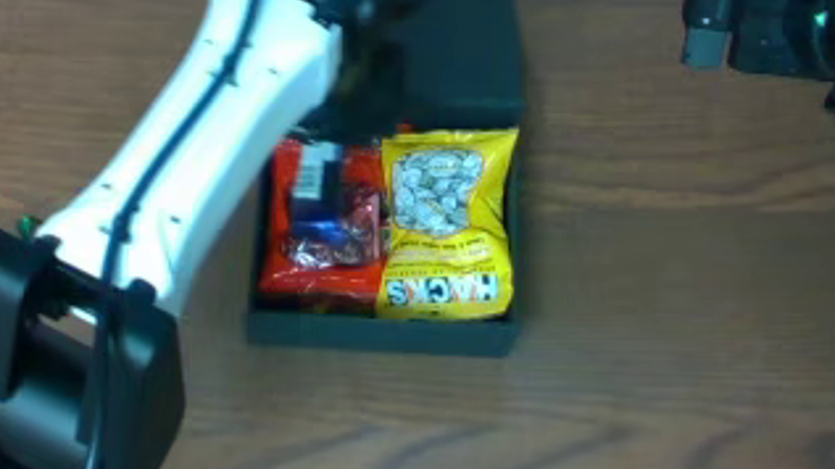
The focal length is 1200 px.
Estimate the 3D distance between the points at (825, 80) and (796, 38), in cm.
3.7
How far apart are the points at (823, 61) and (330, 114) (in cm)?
29.6
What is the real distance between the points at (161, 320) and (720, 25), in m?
0.362
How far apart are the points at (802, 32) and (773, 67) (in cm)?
2.9
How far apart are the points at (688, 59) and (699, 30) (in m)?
0.017
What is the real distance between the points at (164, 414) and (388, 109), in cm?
30.6
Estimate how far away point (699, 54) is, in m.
0.672
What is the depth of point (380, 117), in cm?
77.7
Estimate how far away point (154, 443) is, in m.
0.554
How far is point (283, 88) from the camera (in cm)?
56.7
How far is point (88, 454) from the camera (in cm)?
53.2
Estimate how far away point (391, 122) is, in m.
0.777
